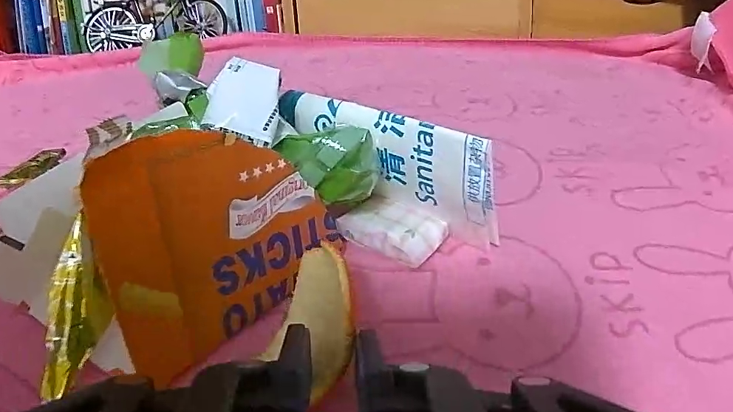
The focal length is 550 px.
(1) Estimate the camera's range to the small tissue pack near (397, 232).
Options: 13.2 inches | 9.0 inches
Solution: 9.0 inches
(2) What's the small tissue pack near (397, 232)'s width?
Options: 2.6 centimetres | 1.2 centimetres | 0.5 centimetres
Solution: 2.6 centimetres
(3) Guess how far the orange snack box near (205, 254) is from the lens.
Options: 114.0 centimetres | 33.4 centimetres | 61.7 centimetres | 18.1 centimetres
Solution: 18.1 centimetres
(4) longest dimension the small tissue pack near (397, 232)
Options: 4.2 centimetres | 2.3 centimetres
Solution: 4.2 centimetres
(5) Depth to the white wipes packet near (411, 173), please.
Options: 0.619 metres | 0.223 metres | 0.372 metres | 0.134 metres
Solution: 0.223 metres
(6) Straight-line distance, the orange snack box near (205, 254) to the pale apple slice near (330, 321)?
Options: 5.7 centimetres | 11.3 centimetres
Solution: 5.7 centimetres
